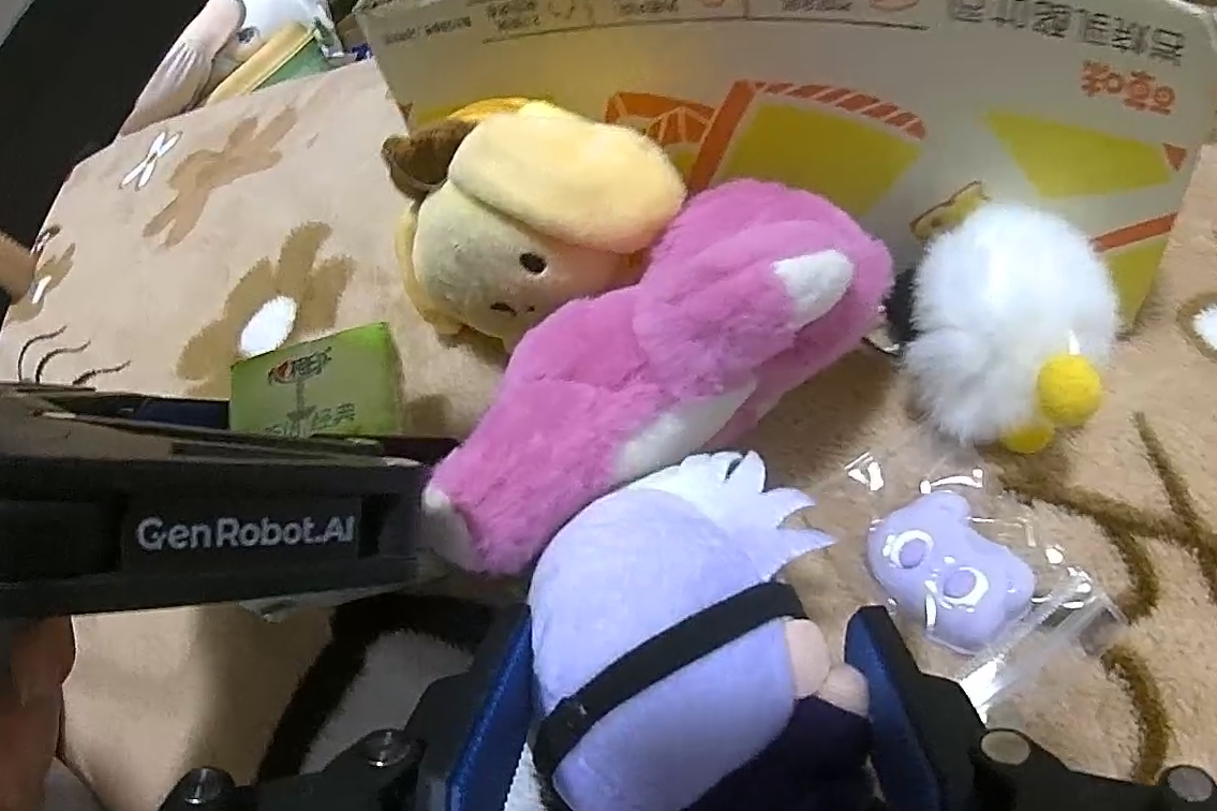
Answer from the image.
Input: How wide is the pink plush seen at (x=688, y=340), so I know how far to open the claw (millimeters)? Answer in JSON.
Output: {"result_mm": 40}
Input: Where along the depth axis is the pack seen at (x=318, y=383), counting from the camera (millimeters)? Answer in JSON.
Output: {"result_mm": 157}
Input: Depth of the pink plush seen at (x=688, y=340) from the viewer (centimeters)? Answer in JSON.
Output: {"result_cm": 12.4}
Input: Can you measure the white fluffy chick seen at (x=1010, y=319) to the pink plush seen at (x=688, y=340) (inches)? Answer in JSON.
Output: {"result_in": 2.8}
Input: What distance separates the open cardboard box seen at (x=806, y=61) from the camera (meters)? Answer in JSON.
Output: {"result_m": 0.136}
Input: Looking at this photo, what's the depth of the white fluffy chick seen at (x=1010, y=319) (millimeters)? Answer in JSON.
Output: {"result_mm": 133}
